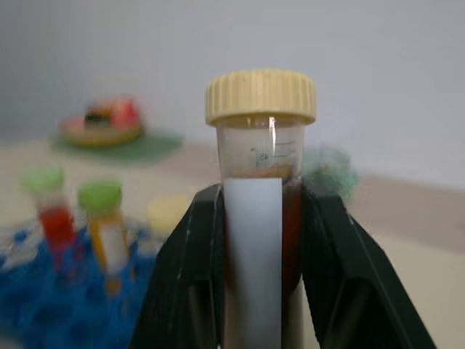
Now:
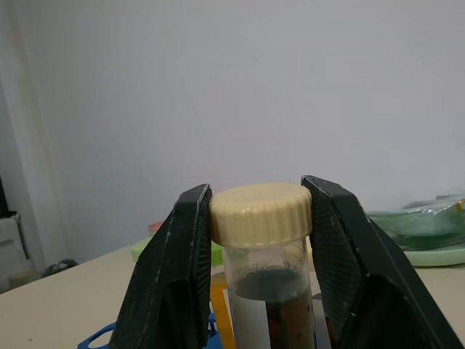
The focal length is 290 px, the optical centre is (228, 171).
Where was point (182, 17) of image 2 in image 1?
out of view
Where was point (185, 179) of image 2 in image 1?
[98, 88]
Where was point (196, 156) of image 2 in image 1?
[111, 66]
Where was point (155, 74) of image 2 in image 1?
out of view
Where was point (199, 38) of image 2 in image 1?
out of view
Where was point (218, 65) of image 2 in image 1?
out of view
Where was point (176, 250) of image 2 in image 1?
on the gripper
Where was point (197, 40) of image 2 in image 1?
out of view
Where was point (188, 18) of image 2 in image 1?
out of view
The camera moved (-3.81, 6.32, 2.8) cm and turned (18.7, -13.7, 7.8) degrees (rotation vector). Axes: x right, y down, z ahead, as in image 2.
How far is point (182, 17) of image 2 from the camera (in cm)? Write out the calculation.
Match in image 1: out of view, so can't triangulate
Depth ≈ 77.9 cm
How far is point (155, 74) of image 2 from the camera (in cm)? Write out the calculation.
Match in image 1: out of view, so can't triangulate
Depth ≈ 85.7 cm
